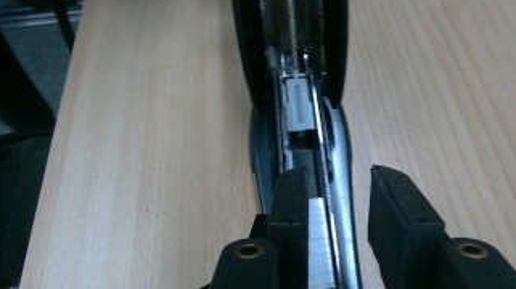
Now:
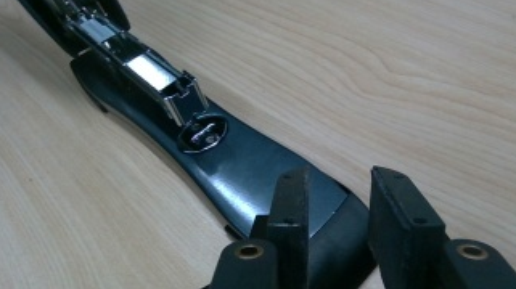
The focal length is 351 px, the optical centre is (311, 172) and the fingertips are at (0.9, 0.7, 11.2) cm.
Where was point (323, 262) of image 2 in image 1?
out of view
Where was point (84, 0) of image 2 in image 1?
[309, 39]
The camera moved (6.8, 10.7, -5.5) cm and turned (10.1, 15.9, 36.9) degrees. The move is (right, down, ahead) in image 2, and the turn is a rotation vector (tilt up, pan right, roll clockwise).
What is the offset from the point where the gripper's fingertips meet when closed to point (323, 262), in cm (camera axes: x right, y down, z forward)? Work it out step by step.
In image 1: out of view, so can't triangulate
Estimated depth ≈ 14.0 cm
Right of the camera = (x - centre x) × depth / focal length = (323 - 311) × 14.0 / 351 = 0.5 cm
Down from the camera = (y - centre y) × depth / focal length = (262 - 172) × 14.0 / 351 = 3.6 cm
From the fingertips = (right, down, depth) - fingertips = (0.5, 3.6, 14.0) - (0.9, 0.7, 11.2) = (-0.4, 2.9, 2.8) cm
Between the fingers? no
